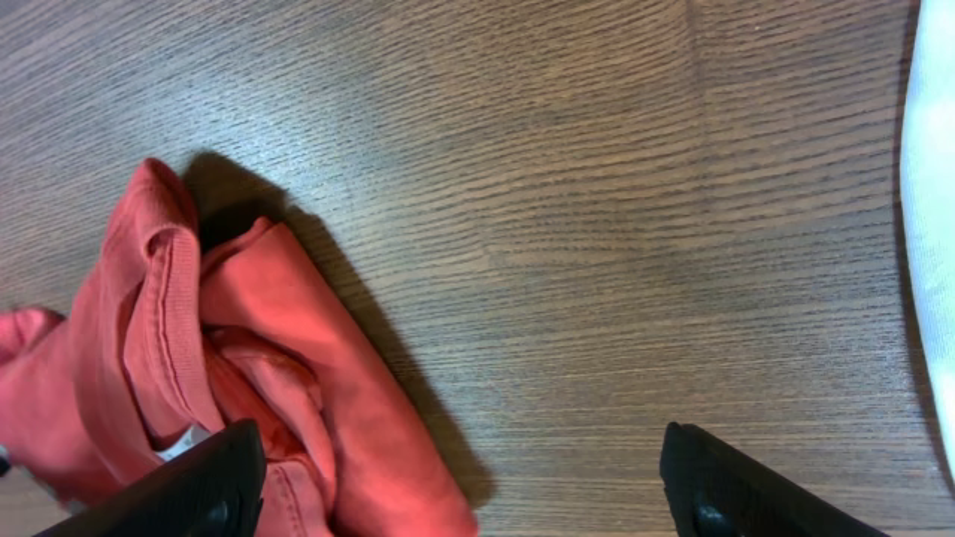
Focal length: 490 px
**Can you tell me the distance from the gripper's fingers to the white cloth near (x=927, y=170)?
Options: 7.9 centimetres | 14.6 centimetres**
14.6 centimetres

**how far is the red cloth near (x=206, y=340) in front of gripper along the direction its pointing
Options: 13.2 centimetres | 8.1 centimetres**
8.1 centimetres

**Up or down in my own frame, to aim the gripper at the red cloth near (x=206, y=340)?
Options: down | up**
down

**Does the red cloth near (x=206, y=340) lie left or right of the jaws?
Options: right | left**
left

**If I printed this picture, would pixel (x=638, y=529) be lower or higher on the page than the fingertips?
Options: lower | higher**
lower

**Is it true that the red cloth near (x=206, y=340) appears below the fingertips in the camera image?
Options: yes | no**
no

